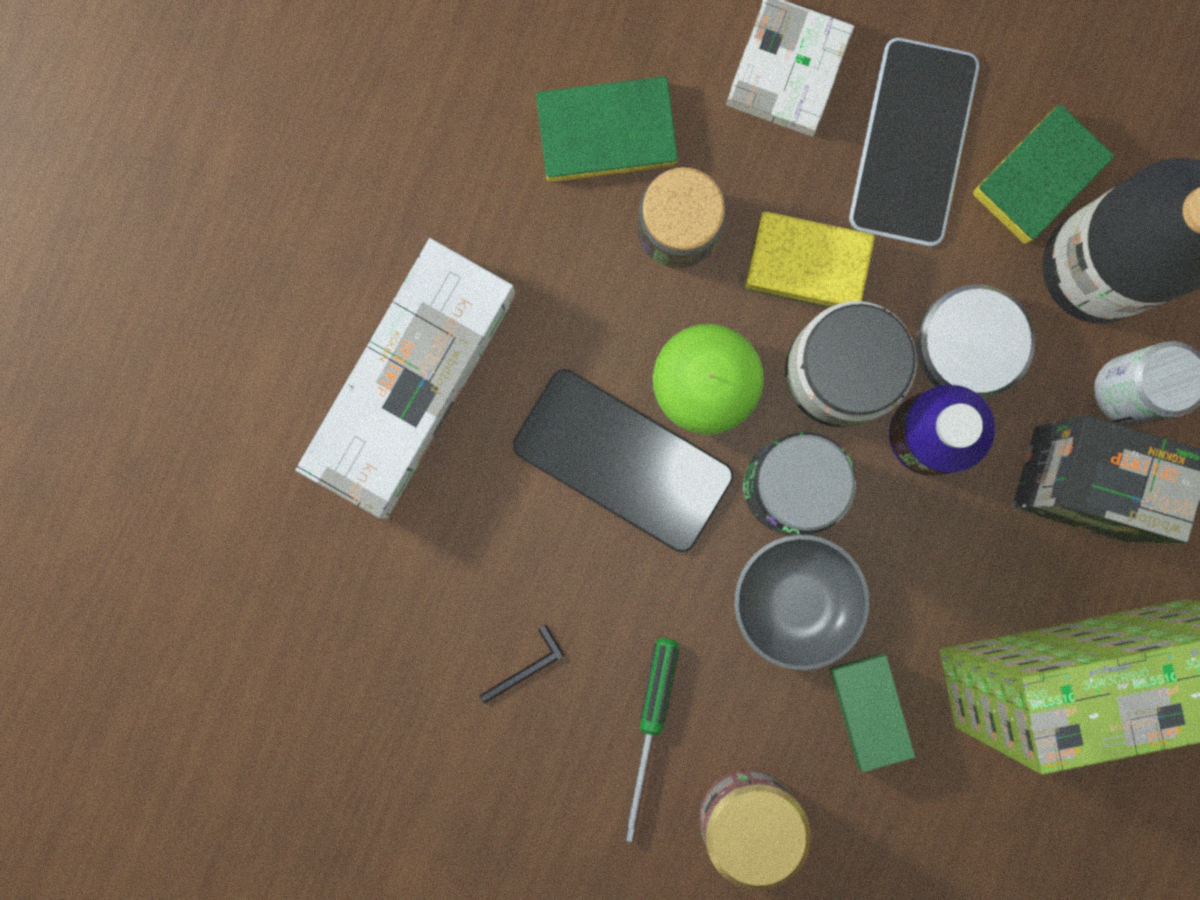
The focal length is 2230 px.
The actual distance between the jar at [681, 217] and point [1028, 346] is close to 0.9 ft.
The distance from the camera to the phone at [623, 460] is 5.5 ft.
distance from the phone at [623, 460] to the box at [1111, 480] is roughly 1.2 ft
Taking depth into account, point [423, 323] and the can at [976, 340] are 1.3 ft apart.
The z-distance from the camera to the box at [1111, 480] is 5.0 ft.
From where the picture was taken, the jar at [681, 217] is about 5.2 ft away.
